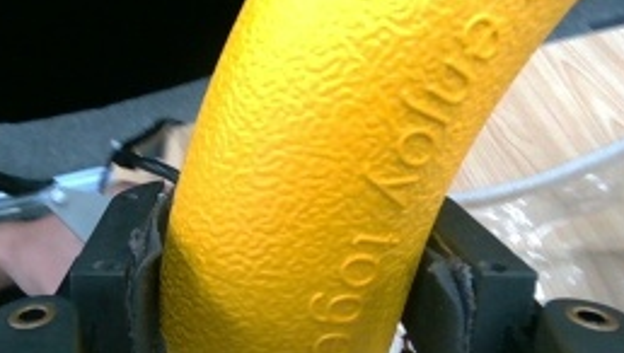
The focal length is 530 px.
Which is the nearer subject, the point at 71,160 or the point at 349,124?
the point at 349,124

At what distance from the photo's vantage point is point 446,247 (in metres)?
0.084

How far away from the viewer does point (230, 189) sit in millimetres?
73

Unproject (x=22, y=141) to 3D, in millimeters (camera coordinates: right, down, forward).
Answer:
(-881, -109, 1499)

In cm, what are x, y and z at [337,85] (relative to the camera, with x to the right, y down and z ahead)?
(0.3, -1.1, 6.8)

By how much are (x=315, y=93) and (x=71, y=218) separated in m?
0.166

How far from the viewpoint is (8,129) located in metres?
1.549

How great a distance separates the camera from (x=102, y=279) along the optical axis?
0.068 m

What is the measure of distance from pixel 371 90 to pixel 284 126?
0.47 inches

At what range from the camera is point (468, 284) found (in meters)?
0.077

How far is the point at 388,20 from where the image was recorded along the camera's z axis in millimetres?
66

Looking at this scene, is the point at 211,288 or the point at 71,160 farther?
the point at 71,160

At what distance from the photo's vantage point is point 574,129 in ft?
1.392

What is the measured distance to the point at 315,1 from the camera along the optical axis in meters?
0.067

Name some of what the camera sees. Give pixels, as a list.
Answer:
- ring [303, 206]

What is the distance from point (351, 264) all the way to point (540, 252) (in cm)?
31.5
